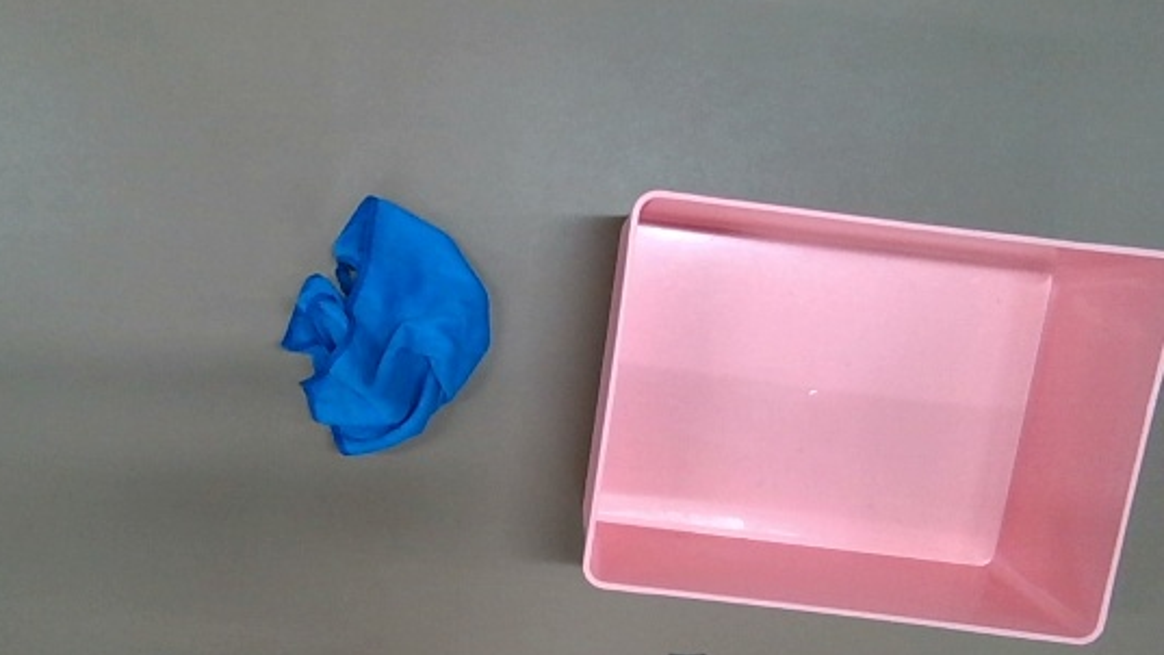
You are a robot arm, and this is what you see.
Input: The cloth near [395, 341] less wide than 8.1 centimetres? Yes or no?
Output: No.
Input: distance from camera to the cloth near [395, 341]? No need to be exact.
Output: Its depth is about 0.57 metres.
